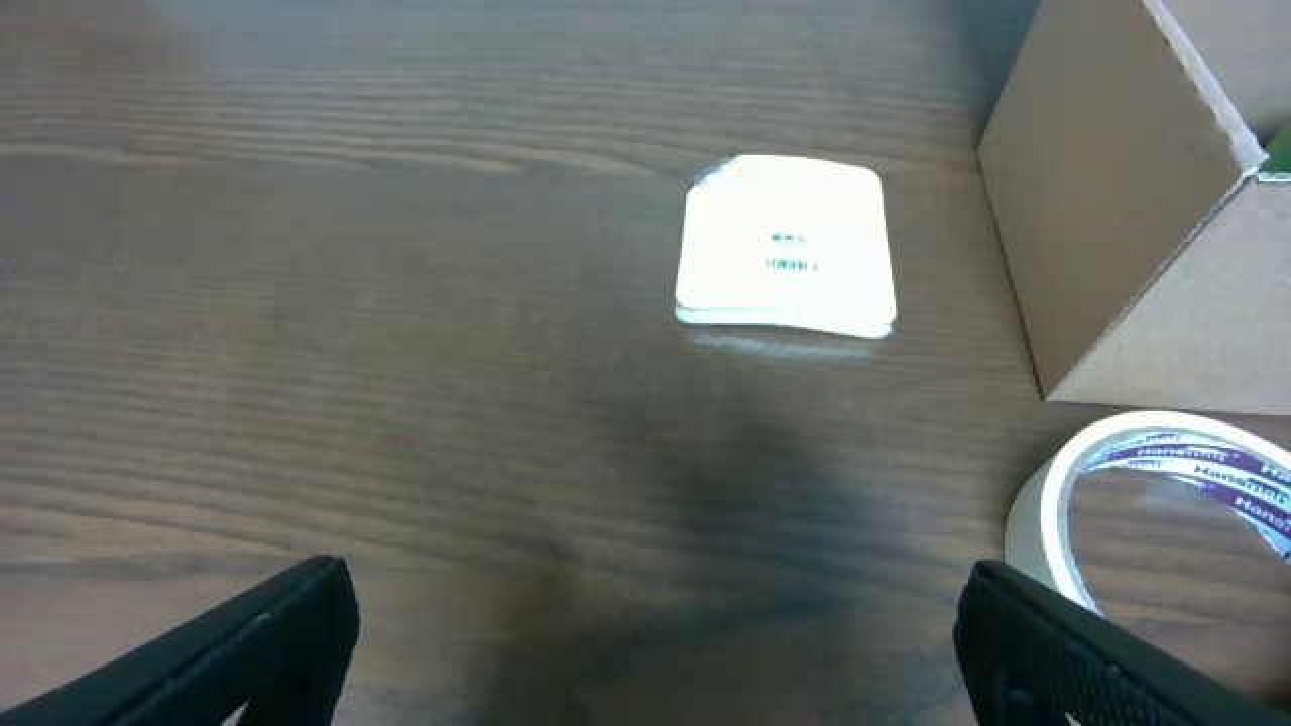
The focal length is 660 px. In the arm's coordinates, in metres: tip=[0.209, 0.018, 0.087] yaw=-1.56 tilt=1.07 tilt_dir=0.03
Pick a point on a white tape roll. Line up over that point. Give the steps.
White tape roll: at (1191, 446)
Where the gripper would land: (655, 699)
Gap right in the image ≈ 0.159 m
Gap up in the image ≈ 0.064 m
Image right, in the arm's axes = (cos(yaw), sin(yaw)) = (cos(-1.56), sin(-1.56)) = (0.011, -1.000)
Image up, in the arm's axes = (-sin(yaw), cos(yaw)) = (1.000, 0.011)
Move = gap right × image right + gap up × image up = 0.159 × (0.011, -1.000) + 0.064 × (1.000, 0.011) = (0.066, -0.158) m
New position = tip + move = (0.209, 0.018) + (0.066, -0.158) = (0.275, -0.140) m
Distance to move = √(0.066² + (-0.158)²) = 0.171 m
Lined up to begin with (within 0.02 m)? 0.171 ≥ 0.02, so no
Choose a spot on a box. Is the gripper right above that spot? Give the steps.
Box: at (1140, 208)
Where the gripper would land: (655, 699)
Gap right in the image ≈ 0.133 m
Gap up in the image ≈ 0.110 m
Image right, in the arm's axes = (cos(yaw), sin(yaw)) = (cos(-1.56), sin(-1.56)) = (0.011, -1.000)
Image up, in the arm's axes = (-sin(yaw), cos(yaw)) = (1.000, 0.011)
Move = gap right × image right + gap up × image up = 0.133 × (0.011, -1.000) + 0.110 × (1.000, 0.011) = (0.111, -0.132) m
New position = tip + move = (0.209, 0.018) + (0.111, -0.132) = (0.320, -0.114) m
Distance to move = √(0.111² + (-0.132)²) = 0.172 m
Lined up (within 0.02 m)? 0.172 ≥ 0.02, so no
